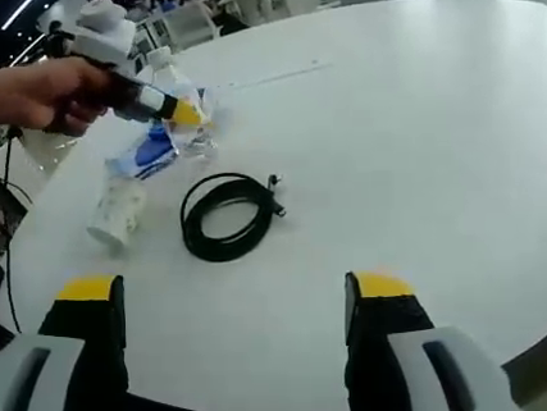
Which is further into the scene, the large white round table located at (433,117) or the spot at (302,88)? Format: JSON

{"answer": "spot at (302,88)"}

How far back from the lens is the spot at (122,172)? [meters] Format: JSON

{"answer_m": 0.420}

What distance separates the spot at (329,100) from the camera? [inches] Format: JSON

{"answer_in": 16.4}

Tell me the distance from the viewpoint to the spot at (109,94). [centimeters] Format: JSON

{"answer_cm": 21.7}

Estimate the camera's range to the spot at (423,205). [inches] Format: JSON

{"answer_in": 9.8}

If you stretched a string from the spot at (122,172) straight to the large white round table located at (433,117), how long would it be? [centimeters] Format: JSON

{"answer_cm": 51.2}

